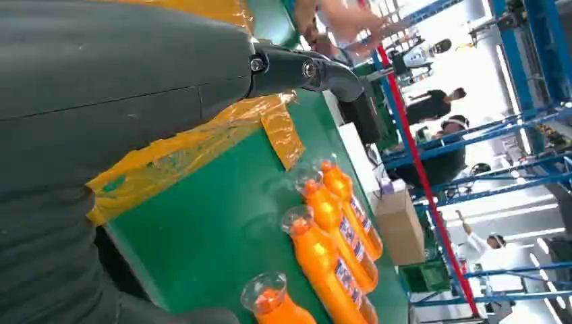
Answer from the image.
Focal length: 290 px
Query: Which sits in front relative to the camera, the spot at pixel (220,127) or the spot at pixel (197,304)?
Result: The spot at pixel (197,304) is closer to the camera.
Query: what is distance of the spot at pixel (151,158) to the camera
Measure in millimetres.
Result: Maybe 318 millimeters.
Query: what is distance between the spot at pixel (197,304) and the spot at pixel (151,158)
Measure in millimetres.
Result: My estimate is 167 millimeters.
